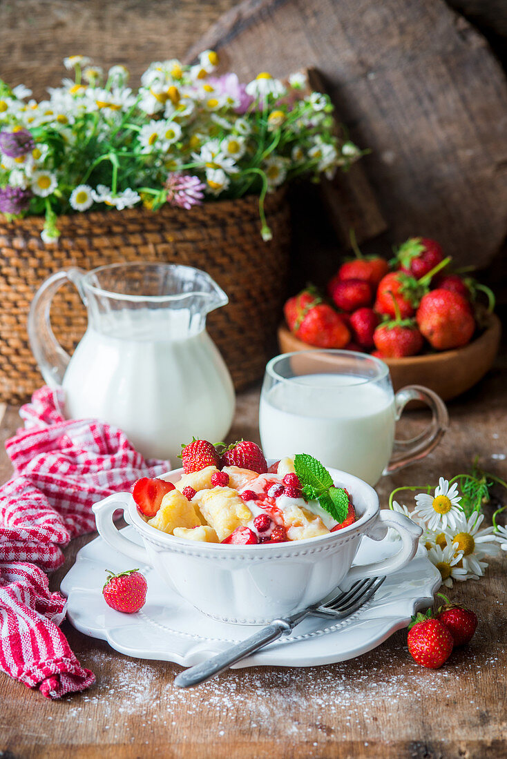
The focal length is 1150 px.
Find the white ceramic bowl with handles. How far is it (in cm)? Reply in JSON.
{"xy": [262, 564], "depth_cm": 68.3}
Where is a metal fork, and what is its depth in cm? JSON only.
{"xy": [284, 627], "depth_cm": 69.3}
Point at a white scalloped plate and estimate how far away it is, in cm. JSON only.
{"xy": [213, 635], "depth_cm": 70.6}
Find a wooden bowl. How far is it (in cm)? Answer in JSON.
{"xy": [432, 365], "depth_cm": 104.3}
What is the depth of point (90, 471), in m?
0.90
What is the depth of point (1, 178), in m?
0.98
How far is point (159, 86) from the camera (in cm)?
99.6
